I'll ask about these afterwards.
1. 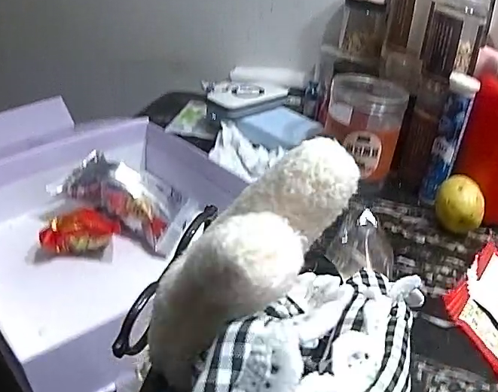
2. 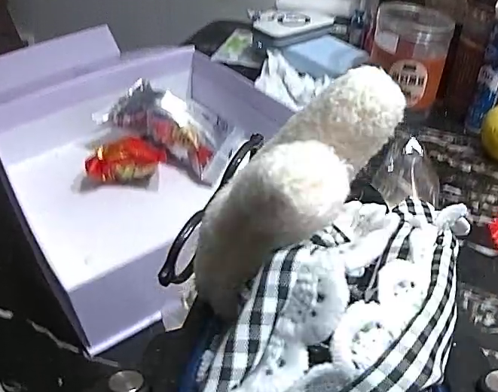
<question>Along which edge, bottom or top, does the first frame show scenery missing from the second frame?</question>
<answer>Top</answer>
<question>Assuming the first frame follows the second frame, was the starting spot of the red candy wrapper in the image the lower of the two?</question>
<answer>No</answer>
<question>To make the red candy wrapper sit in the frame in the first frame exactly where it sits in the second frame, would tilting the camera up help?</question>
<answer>No</answer>
